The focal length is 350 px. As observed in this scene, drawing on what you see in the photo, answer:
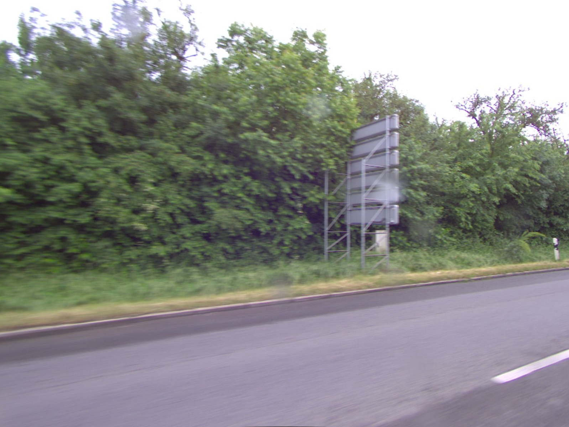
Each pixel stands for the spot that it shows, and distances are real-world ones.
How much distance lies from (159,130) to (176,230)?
9.64 ft

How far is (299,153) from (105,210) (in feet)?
20.8

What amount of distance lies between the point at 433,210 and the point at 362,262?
6.08 meters

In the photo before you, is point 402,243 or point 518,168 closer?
point 402,243

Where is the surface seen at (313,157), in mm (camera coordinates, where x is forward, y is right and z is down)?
(12570, 1032, -1922)

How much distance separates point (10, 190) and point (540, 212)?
26490mm

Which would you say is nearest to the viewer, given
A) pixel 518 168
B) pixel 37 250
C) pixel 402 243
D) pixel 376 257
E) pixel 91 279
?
pixel 91 279

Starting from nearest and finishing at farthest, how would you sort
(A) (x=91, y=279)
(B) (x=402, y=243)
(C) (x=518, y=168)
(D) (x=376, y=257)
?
(A) (x=91, y=279) < (D) (x=376, y=257) < (B) (x=402, y=243) < (C) (x=518, y=168)

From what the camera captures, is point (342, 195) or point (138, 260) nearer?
point (138, 260)

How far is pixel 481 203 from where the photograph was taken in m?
18.8

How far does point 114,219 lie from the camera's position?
29.8ft

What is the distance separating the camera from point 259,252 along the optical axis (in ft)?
38.9

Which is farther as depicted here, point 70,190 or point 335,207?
point 335,207

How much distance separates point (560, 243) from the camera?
68.6 feet

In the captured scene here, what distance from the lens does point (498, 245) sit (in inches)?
719

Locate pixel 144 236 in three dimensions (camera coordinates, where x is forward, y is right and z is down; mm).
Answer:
(9433, -3769, 594)

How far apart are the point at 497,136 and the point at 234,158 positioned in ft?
52.8

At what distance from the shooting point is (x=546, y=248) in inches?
693

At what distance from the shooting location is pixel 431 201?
657 inches

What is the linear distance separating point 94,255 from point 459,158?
17863 mm

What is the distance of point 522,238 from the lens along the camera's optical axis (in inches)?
704

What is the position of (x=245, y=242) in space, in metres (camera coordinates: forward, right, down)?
(11.32, -1.25, 0.91)

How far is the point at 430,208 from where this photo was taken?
15.1 metres
